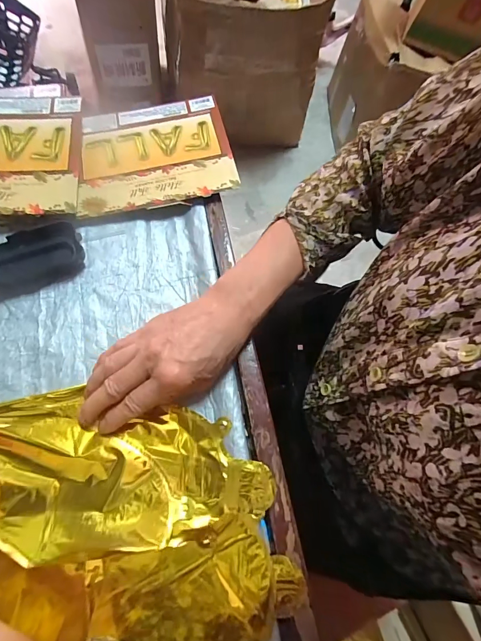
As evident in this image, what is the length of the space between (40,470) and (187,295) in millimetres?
209

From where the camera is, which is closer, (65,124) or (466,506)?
(466,506)

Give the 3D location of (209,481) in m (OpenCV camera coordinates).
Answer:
(-0.028, 0.138, 0.303)

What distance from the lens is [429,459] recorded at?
0.728ft

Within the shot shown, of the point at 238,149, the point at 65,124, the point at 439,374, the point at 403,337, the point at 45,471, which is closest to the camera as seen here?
the point at 439,374

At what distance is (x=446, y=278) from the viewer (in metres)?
0.237

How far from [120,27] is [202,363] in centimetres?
141.5

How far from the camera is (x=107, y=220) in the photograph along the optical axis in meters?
0.385

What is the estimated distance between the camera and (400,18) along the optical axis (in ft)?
4.591

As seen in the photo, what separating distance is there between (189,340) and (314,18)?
1233 millimetres

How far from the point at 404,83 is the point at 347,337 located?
1.594m

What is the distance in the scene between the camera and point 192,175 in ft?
1.298

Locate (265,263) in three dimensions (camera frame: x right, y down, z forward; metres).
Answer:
(0.021, -0.054, 0.322)

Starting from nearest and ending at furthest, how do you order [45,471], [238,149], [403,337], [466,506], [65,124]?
[466,506]
[403,337]
[45,471]
[65,124]
[238,149]

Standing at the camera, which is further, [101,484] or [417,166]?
[101,484]

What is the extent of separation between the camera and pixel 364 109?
1.480 metres

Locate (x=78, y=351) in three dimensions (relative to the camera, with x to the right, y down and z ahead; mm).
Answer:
(-163, 30, 332)

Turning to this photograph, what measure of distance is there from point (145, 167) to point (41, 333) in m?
0.225

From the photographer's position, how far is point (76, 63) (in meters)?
1.554

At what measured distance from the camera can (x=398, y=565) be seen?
1.303ft

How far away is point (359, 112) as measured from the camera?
4.879 ft

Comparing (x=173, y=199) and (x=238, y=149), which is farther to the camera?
(x=238, y=149)

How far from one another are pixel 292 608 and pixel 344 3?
242.3 cm
